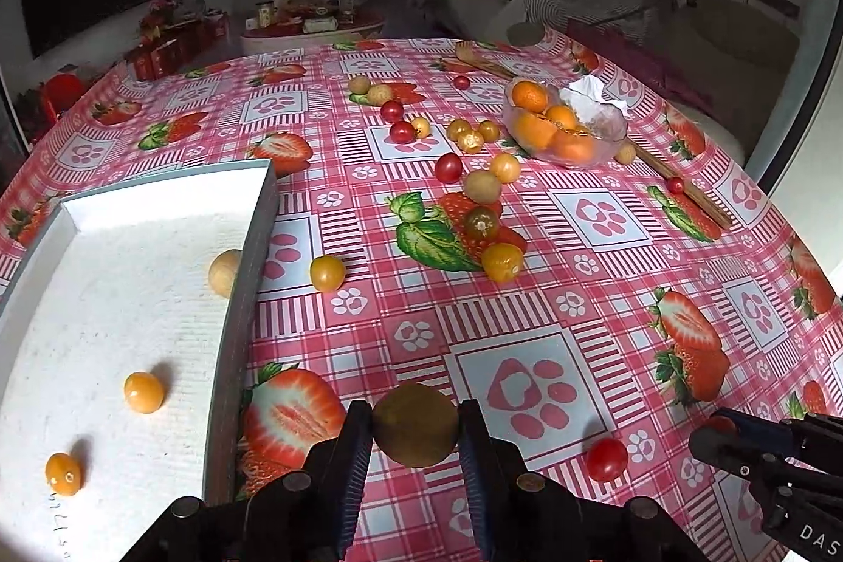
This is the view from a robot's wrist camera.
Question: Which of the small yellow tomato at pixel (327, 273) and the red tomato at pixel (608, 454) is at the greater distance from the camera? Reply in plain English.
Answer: Between the small yellow tomato at pixel (327, 273) and the red tomato at pixel (608, 454), the more distant from the lens is the small yellow tomato.

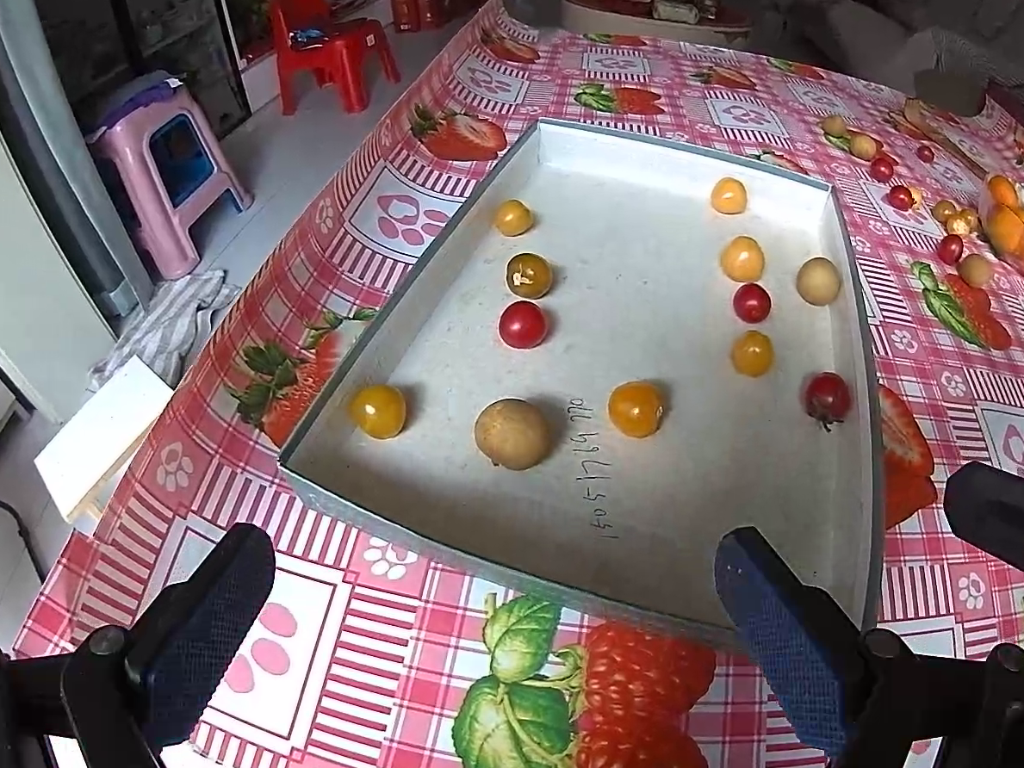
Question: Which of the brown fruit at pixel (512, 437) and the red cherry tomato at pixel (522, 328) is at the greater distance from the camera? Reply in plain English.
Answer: Between the brown fruit at pixel (512, 437) and the red cherry tomato at pixel (522, 328), the more distant from the lens is the red cherry tomato.

